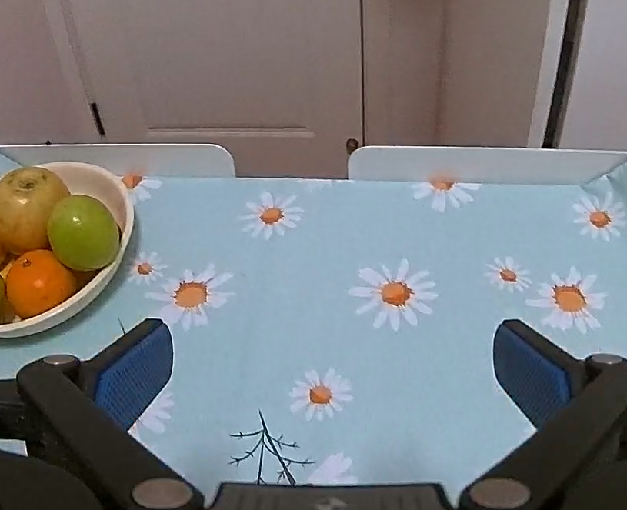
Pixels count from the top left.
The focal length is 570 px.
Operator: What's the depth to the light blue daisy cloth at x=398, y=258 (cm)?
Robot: 44.5 centimeters
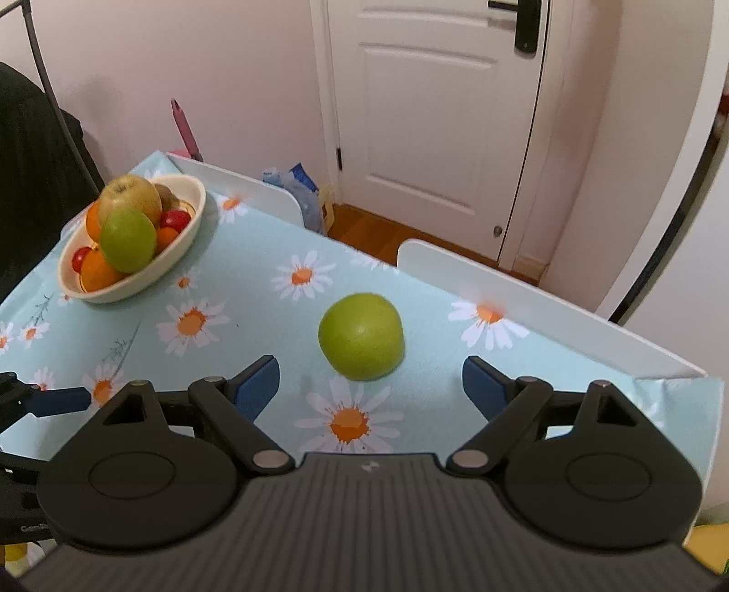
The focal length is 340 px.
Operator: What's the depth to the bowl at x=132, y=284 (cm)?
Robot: 24.4 centimeters
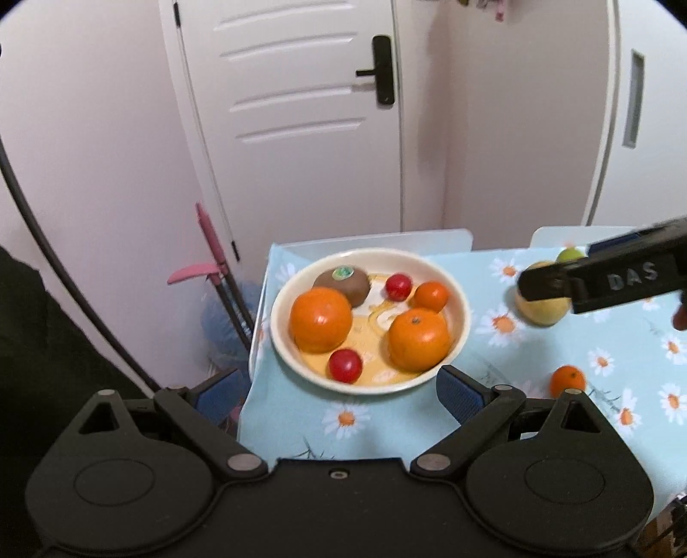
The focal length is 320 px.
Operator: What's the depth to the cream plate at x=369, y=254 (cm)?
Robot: 38.7 centimeters
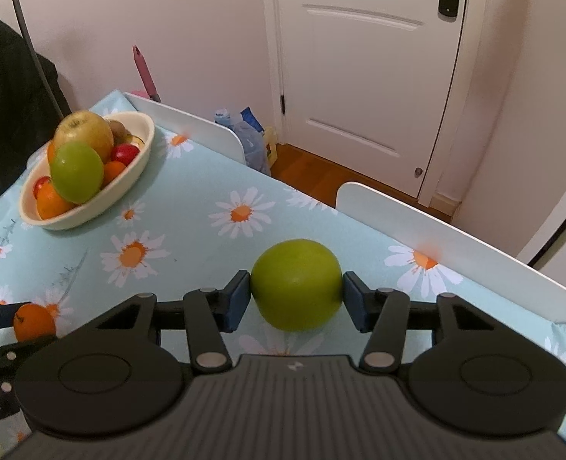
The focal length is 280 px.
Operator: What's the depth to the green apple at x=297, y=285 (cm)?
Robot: 12.7 centimeters
